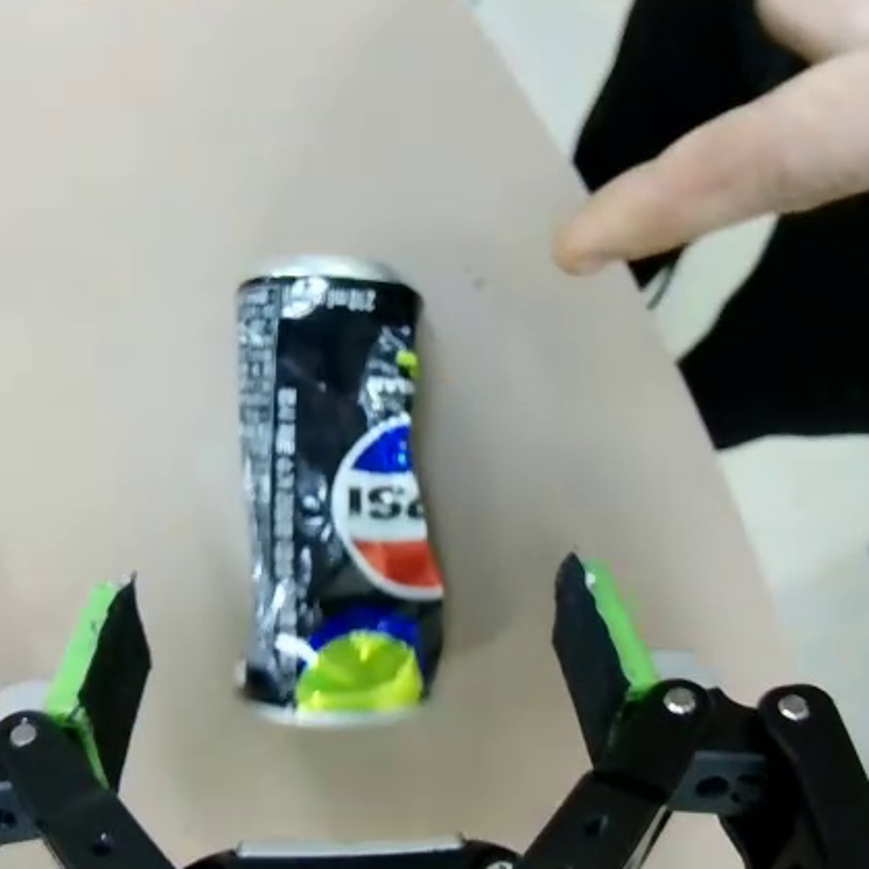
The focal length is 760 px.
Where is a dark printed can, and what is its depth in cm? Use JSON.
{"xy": [345, 573], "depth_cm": 16.9}
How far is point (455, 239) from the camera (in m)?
0.23
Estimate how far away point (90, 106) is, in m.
0.25
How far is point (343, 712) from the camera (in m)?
0.16
